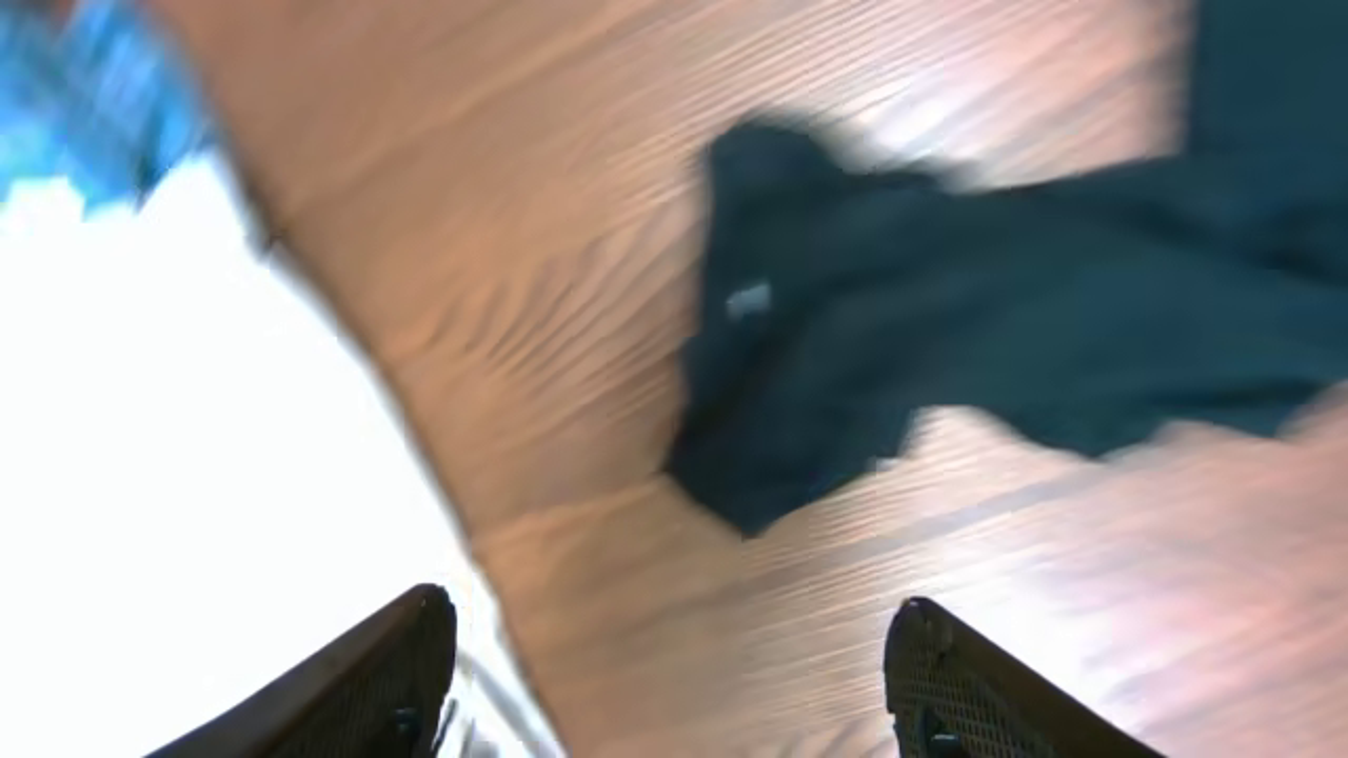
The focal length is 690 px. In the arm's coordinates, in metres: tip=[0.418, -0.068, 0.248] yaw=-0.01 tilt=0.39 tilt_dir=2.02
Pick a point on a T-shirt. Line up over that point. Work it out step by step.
T-shirt: at (990, 335)
Going straight down, the gripper lands at: (765, 395)
Offset right in the picture ≈ 0.101 m
Offset up in the picture ≈ 0.032 m
Picture right, in the arm's axes = (cos(yaw), sin(yaw)) = (cos(-0.01), sin(-0.01)) = (1.000, -0.010)
Picture up, in the arm's axes = (-sin(yaw), cos(yaw)) = (0.010, 1.000)
Move = offset right × picture right + offset up × picture up = 0.101 × (1.000, -0.010) + 0.032 × (0.010, 1.000) = (0.101, 0.031) m
Goal = tip + move = (0.418, -0.068) + (0.101, 0.031) = (0.519, -0.037) m
Distance to move = √(0.101² + 0.031²) = 0.106 m
Already lined up (within 0.02 m)? 0.106 ≥ 0.02, so no
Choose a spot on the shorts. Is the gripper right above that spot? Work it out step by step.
Shorts: at (843, 316)
Going straight down, the gripper lands at: (765, 395)
Offset right in the picture ≈ 0.036 m
Offset up in the picture ≈ 0.039 m
Picture right, in the arm's axes = (cos(yaw), sin(yaw)) = (cos(-0.01), sin(-0.01)) = (1.000, -0.010)
Picture up, in the arm's axes = (-sin(yaw), cos(yaw)) = (0.010, 1.000)
Move = offset right × picture right + offset up × picture up = 0.036 × (1.000, -0.010) + 0.039 × (0.010, 1.000) = (0.036, 0.039) m
Goal = tip + move = (0.418, -0.068) + (0.036, 0.039) = (0.454, -0.029) m
Distance to move = √(0.036² + 0.039²) = 0.053 m
Lined up (within 0.02 m)? 0.053 ≥ 0.02, so no
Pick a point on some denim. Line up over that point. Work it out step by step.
Denim: at (76, 106)
Going straight down, the gripper lands at: (765, 395)
Offset right in the picture ≈ -0.349 m
Offset up in the picture ≈ 0.143 m
Picture right, in the arm's axes = (cos(yaw), sin(yaw)) = (cos(-0.01), sin(-0.01)) = (1.000, -0.010)
Picture up, in the arm's axes = (-sin(yaw), cos(yaw)) = (0.010, 1.000)
Move = offset right × picture right + offset up × picture up = -0.349 × (1.000, -0.010) + 0.143 × (0.010, 1.000) = (-0.348, 0.146) m
Goal = tip + move = (0.418, -0.068) + (-0.348, 0.146) = (0.070, 0.078) m
Distance to move = √((-0.348)² + 0.146²) = 0.377 m
Already lined up (within 0.02 m)? 0.377 ≥ 0.02, so no
